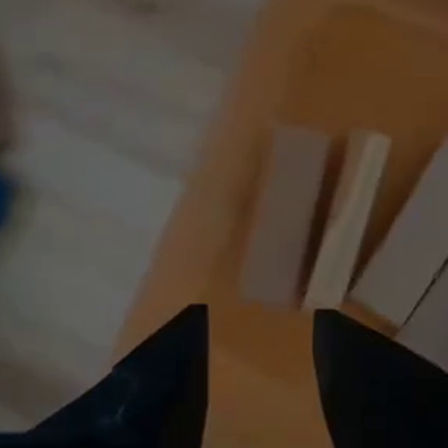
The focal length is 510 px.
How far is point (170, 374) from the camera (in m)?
0.073
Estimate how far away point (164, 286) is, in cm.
23.9
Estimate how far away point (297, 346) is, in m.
0.228
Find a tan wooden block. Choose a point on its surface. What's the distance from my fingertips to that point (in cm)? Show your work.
Where the fingertips would meet: pixel (266, 323), depth: about 10.9 cm
Tan wooden block: pixel (297, 157), depth: about 20.7 cm
Ahead = object depth - fingertip depth = 20.7 - 10.9 = 9.8 cm
Right of the fingertips: about 2.2 cm
Down from the fingertips: about -5.0 cm
Distance = sqrt(ahead^2 + right^2 + down^2) = sqrt(9.8^2 + 2.2^2 + (-5.0)^2) = 11.2 cm
